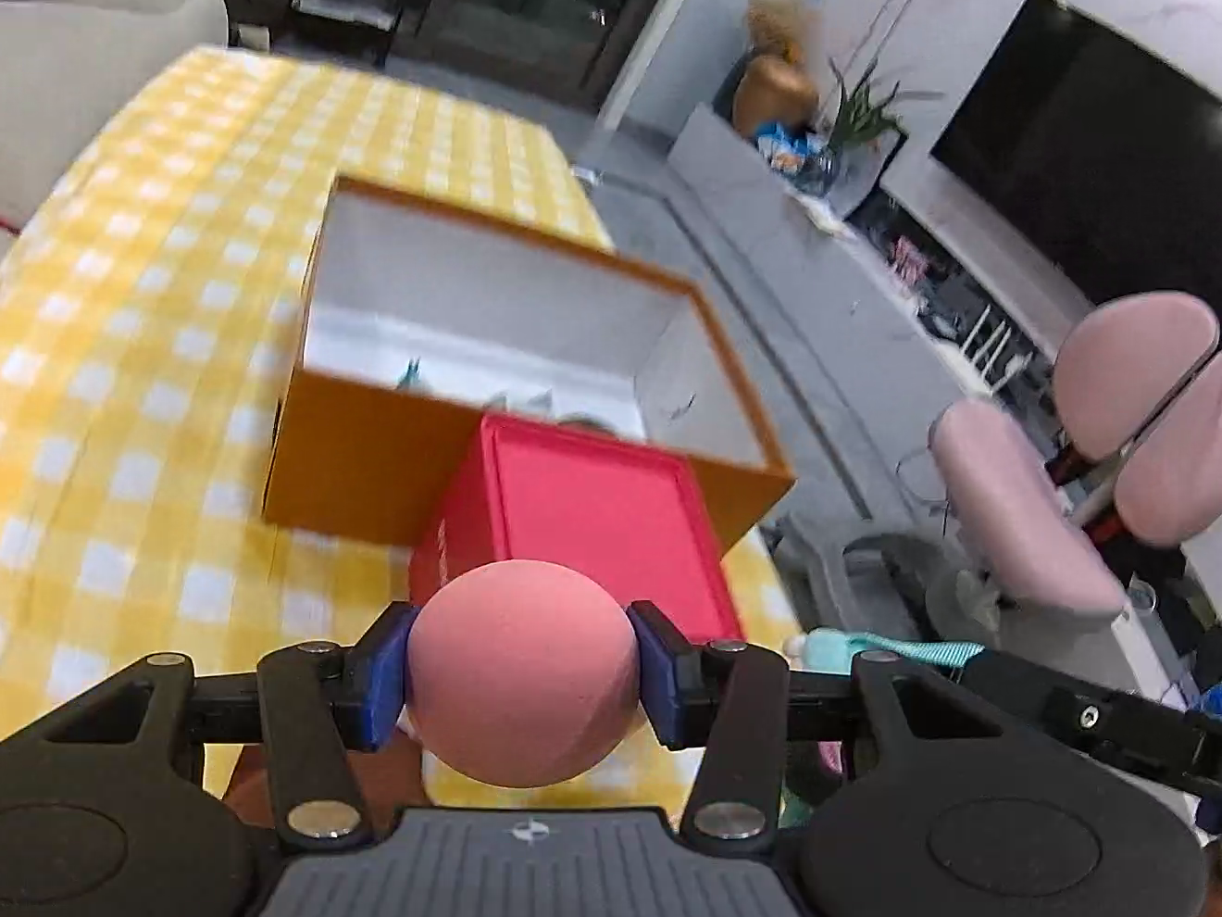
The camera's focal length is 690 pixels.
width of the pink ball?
42 millimeters
